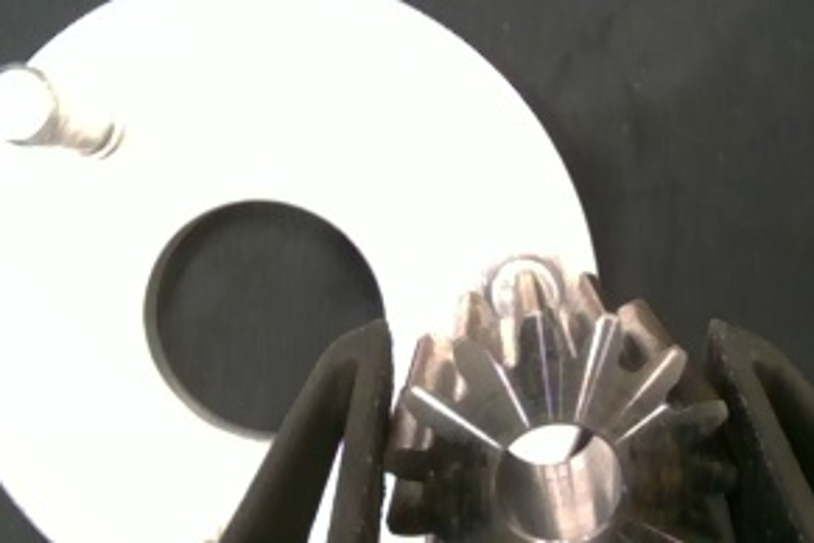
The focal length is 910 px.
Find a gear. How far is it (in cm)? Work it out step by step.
Pixel: (558, 471)
Opposite edges: (399, 414), (714, 489)
Span in the image = sqrt((714 - 399)^2 + (489 - 414)^2) = 324 px
Physical span: about 3.8 cm
Distance from the camera = focal length * physical span / span in the image = 910 * 3.8 / 324 = 10.7 cm
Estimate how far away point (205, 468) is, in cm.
19.6
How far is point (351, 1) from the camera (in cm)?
17.7
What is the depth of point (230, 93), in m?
0.181
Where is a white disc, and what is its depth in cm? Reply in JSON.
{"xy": [286, 93], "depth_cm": 18.0}
